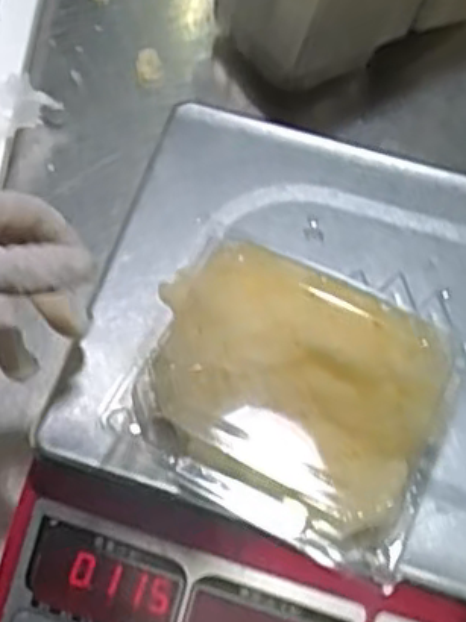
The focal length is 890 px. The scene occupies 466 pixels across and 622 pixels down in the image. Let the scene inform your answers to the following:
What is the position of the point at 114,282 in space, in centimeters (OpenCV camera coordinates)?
(-6.1, -1.5, 45.7)

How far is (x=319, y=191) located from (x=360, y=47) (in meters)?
0.191

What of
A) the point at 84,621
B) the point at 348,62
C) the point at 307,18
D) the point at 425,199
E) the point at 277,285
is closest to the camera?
the point at 277,285

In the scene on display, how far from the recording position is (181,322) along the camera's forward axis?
1.278 feet

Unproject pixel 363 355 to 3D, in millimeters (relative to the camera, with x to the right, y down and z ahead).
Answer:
(55, 17, 384)

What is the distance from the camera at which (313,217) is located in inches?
19.14

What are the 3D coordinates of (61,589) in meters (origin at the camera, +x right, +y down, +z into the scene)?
(-0.081, 0.128, 0.438)

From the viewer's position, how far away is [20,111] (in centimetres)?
59.8

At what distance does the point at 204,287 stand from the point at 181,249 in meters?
0.080

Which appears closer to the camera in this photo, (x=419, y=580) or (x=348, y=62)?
(x=419, y=580)

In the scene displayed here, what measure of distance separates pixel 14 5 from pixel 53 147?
0.427 ft

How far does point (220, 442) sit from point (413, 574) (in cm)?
10.0

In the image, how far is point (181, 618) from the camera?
43.5 cm

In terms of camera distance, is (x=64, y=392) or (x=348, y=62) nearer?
(x=64, y=392)

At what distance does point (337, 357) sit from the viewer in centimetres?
38.3

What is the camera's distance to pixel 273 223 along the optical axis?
48.4 centimetres

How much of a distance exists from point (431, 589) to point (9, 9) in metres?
0.497

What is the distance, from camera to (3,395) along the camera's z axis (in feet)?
1.785

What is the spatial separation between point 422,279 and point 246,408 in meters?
0.142

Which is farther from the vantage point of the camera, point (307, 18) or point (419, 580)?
point (307, 18)

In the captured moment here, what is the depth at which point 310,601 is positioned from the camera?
0.430 m

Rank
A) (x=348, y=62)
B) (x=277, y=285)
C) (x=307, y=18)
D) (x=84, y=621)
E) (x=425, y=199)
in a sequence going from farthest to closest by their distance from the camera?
(x=348, y=62), (x=307, y=18), (x=425, y=199), (x=84, y=621), (x=277, y=285)

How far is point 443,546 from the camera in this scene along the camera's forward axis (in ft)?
1.339
